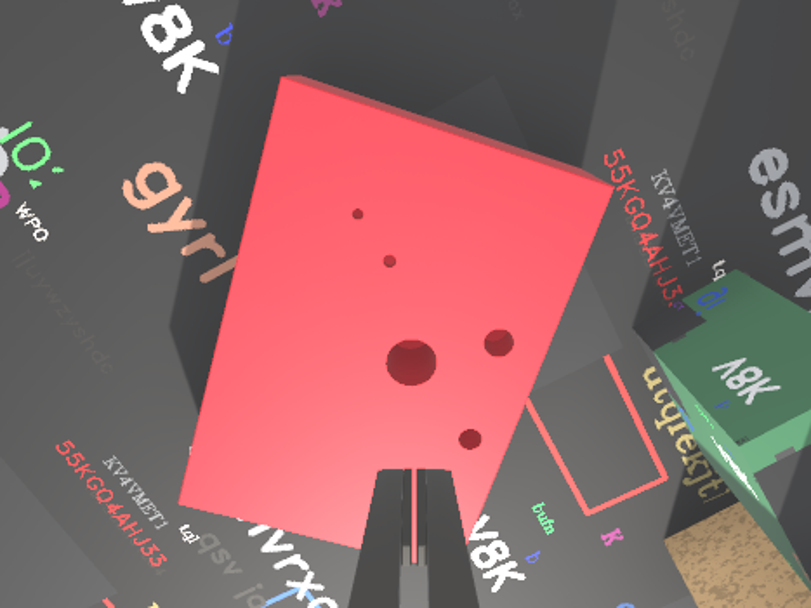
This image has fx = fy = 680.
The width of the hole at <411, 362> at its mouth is 2 centimeters.
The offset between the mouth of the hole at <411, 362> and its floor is 4 centimeters.
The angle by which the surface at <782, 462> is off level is 0 deg.
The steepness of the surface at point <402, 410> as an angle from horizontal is 0 deg.
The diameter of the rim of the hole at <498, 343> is 1 centimeter.
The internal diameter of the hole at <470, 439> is 1 centimeter.
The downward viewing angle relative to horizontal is 71 deg.
